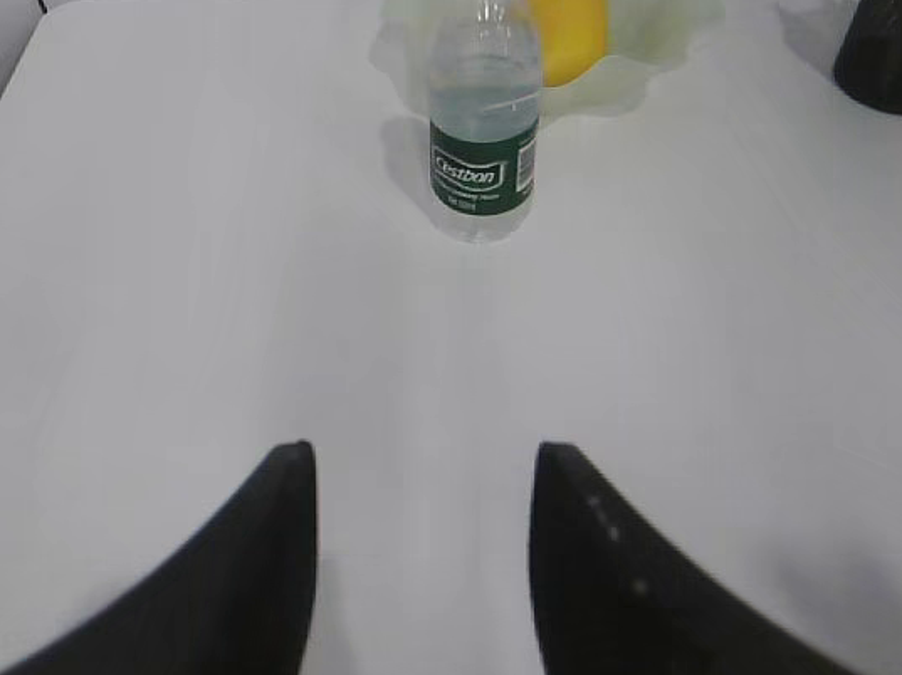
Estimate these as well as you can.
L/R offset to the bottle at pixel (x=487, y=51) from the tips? The lateral shift required before the jaws line up with the bottle at pixel (x=487, y=51) is 3.6 cm to the right.
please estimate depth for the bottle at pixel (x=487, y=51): The picture puts the bottle at pixel (x=487, y=51) at a depth of 39.2 cm.
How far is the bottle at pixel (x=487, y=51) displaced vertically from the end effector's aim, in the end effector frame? In the end effector's frame, the bottle at pixel (x=487, y=51)'s up/down displacement from the approach line is 3.4 cm up.
